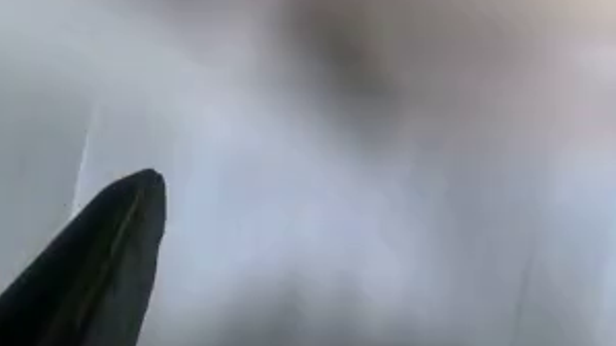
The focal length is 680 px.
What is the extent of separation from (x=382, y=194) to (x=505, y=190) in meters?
0.135

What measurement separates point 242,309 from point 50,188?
27.3cm

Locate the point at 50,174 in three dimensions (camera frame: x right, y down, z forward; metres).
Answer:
(-0.302, 0.003, 0.831)

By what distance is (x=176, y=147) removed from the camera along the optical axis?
2.772 ft

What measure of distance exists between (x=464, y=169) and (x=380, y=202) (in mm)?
99

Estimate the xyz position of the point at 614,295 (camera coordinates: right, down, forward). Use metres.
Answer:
(0.304, 0.121, 0.635)

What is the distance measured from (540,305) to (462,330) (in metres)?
0.085

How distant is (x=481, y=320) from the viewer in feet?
2.235

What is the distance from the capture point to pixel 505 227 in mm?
687

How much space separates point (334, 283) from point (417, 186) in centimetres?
14.1

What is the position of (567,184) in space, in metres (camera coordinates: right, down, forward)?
(0.268, 0.012, 0.673)

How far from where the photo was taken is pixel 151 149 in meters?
0.857

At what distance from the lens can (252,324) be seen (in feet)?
2.547

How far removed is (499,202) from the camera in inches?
27.30

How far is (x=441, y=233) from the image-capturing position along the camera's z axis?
711mm

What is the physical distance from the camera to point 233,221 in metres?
0.802

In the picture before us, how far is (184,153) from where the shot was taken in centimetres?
83.9

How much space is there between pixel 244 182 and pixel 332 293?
6.68 inches
